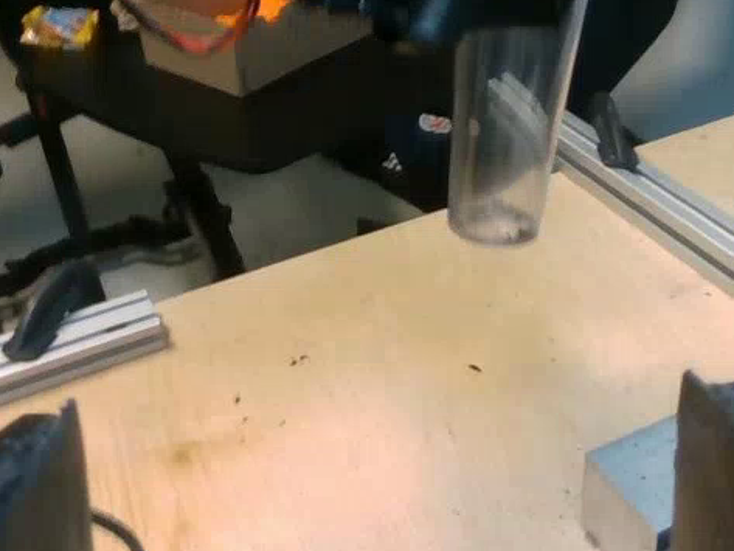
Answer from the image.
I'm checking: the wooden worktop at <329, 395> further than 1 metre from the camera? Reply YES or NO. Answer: NO
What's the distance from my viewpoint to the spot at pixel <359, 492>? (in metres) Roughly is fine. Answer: 0.49 metres
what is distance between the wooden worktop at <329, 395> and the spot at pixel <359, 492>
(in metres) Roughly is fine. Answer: 0.08 metres
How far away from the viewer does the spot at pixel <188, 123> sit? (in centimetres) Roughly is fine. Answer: 100 centimetres
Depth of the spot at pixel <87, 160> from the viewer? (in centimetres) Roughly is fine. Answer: 225 centimetres
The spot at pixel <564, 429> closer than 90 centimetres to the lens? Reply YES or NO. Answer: YES
